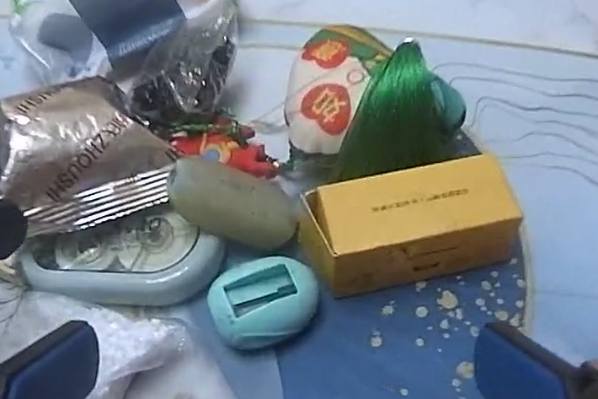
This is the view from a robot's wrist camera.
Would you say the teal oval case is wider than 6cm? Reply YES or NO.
NO.
